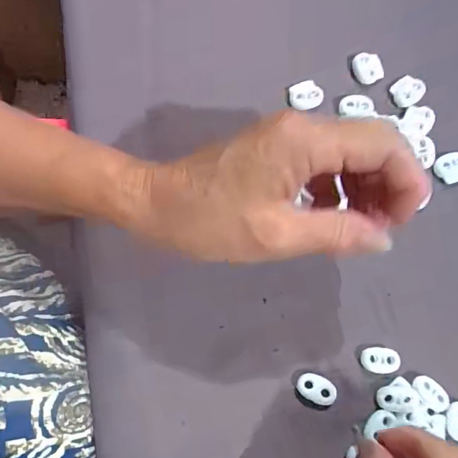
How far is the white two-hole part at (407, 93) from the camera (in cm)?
29.5
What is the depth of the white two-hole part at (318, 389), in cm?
25.5
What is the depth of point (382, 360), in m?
0.26
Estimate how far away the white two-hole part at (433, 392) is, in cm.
25.6
